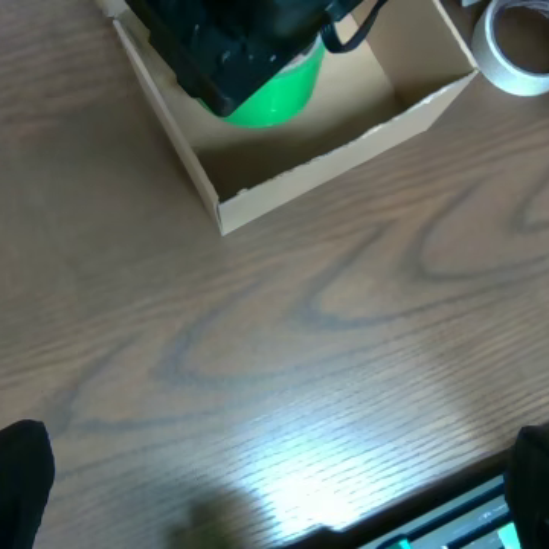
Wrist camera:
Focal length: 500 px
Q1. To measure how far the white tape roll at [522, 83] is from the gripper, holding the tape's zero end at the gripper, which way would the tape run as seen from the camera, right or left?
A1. right

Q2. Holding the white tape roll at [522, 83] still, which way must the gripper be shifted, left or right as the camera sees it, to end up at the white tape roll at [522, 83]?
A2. right

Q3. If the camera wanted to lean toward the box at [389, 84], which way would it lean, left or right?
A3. right

